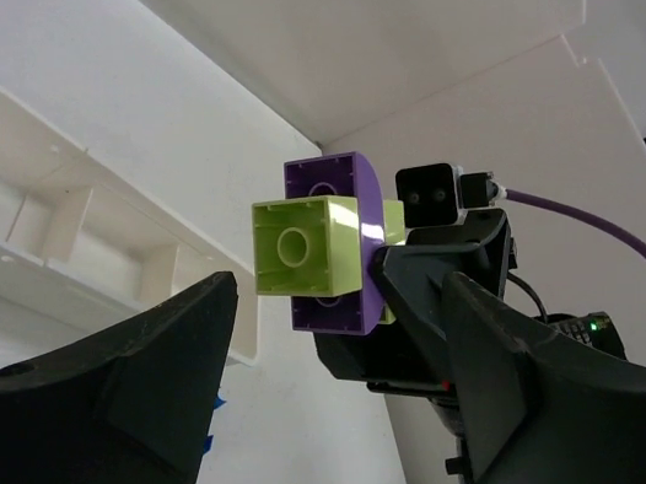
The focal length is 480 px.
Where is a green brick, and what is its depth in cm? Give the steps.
Location: (307, 243)
Endpoints: (254, 250), (358, 244)
Span in the image = √((358 − 254)² + (250 − 244)²) = 104 px
Physical span ≈ 3.5 cm
Distance = focal length × physical span ÷ span in the image = 480 × 3.5 ÷ 104 = 16.2 cm
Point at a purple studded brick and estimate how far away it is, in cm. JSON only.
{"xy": [345, 173], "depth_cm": 17.1}
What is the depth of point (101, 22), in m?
0.49
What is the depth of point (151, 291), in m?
0.39
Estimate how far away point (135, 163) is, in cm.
45.7
